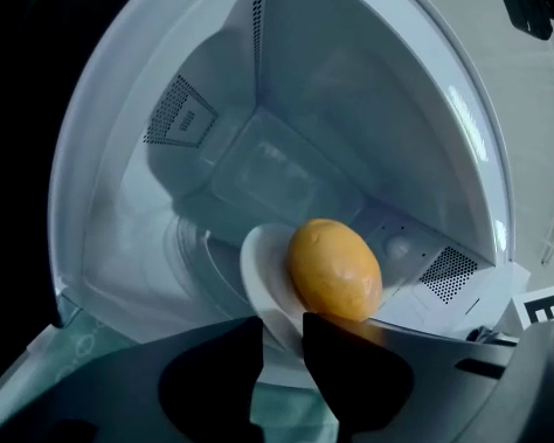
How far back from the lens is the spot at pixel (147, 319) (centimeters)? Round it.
8 cm

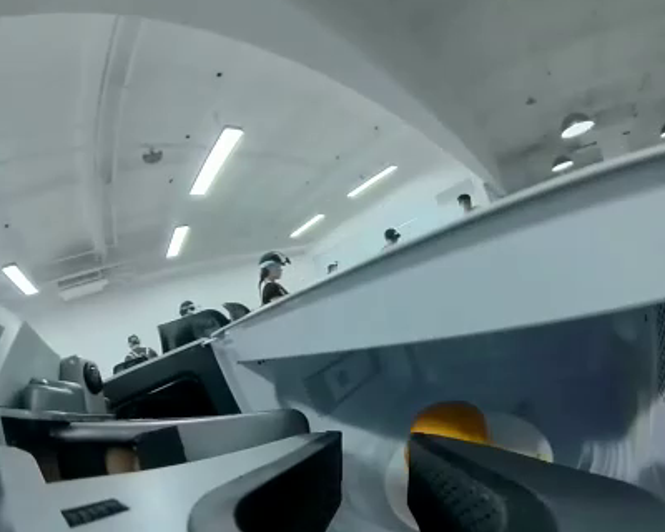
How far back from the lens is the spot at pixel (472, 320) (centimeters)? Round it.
6 cm

